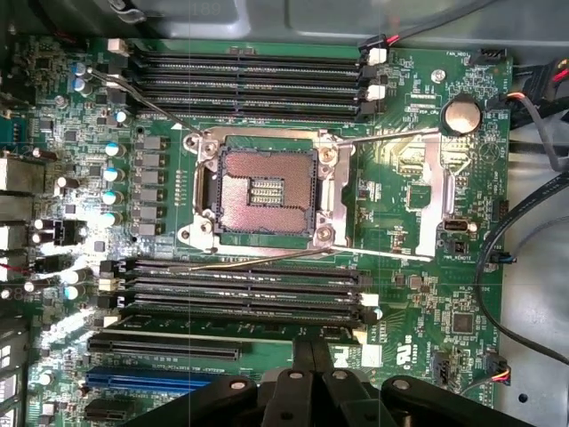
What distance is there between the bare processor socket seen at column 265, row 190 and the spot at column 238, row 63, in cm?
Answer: They're about 7.8 cm apart.
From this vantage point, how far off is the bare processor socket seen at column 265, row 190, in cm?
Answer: 21.0 cm, roughly.
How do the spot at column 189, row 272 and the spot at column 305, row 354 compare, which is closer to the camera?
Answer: The spot at column 305, row 354 is nearer.
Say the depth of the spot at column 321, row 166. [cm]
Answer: Estimated at 20.9 cm.
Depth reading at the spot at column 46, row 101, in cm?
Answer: I'd estimate 21.6 cm.
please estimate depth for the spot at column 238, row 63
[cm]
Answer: It's roughly 21.0 cm from the lens.
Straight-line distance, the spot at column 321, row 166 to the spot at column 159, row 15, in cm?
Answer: Straight line: 12.7 cm.
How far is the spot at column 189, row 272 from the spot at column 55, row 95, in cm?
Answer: roughly 13.9 cm
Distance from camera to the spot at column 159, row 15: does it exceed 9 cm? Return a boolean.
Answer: true
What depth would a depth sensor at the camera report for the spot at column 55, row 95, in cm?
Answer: Close to 21.6 cm.
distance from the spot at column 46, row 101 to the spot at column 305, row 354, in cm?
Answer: Roughly 21.7 cm.
